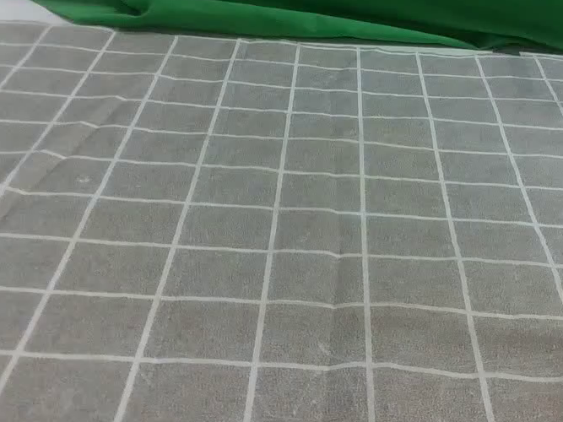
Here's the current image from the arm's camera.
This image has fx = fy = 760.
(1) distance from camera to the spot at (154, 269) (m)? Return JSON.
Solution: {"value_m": 0.380}
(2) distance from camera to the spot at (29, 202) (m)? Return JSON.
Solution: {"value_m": 0.431}
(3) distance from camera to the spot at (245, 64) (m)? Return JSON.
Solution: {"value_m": 0.586}
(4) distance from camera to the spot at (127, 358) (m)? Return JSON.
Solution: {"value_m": 0.332}
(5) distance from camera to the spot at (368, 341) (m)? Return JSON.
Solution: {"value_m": 0.336}
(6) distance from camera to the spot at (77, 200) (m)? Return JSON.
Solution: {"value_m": 0.432}
